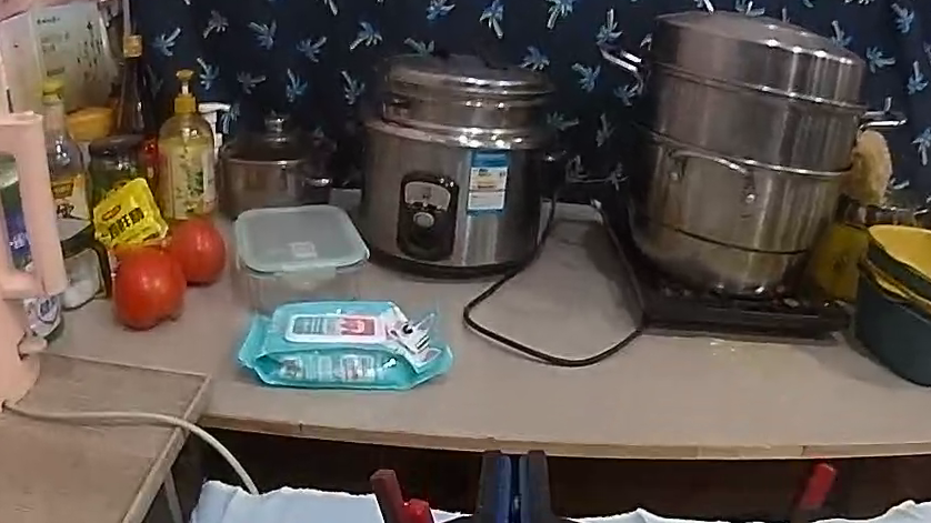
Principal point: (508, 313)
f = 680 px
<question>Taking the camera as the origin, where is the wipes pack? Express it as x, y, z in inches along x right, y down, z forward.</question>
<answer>(-7.4, 2.0, 23.9)</answer>
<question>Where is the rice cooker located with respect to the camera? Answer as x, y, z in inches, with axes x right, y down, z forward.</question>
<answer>(-2.8, -7.4, 30.7)</answer>
